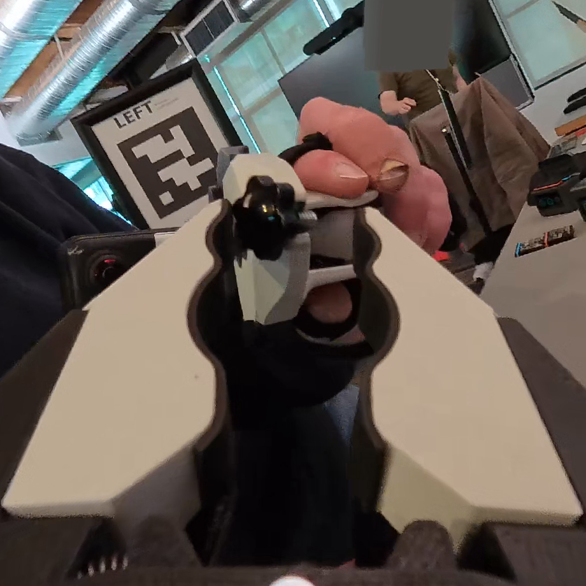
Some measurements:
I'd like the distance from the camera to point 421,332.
9.0 cm
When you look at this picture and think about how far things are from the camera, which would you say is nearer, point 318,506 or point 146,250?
Point 146,250
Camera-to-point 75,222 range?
40.2 cm
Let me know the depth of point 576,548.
6.1 cm
